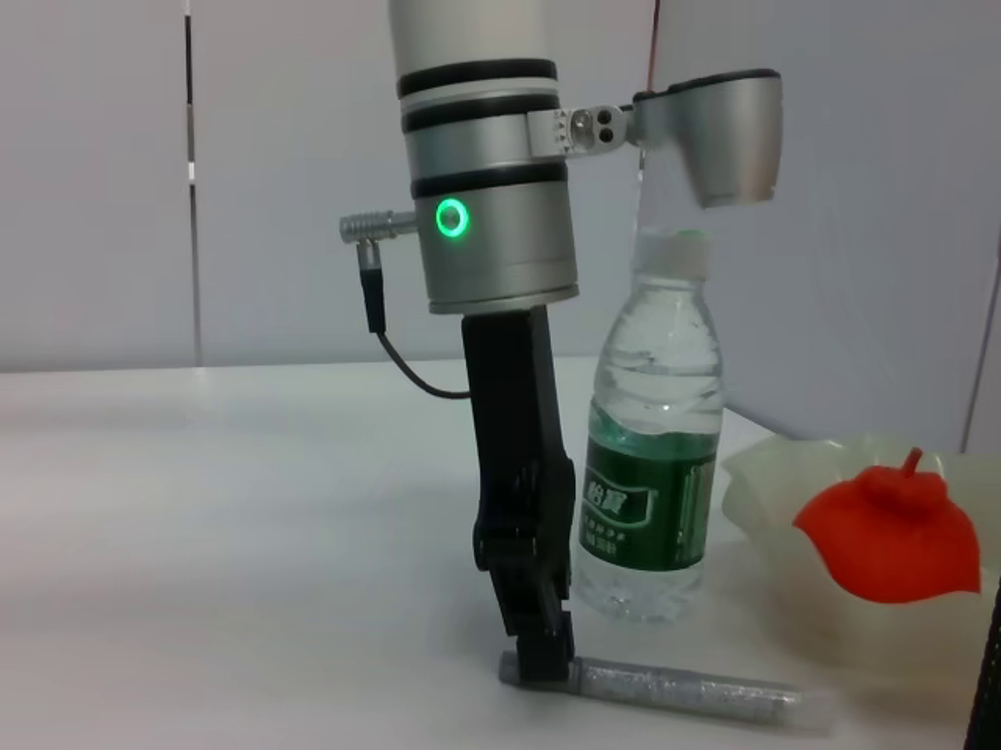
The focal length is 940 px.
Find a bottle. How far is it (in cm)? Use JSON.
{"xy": [654, 421], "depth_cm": 40.6}
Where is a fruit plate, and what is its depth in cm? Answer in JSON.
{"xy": [929, 639], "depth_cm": 37.7}
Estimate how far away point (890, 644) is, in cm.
38.4
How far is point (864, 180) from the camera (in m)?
0.65
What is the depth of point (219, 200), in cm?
78.0
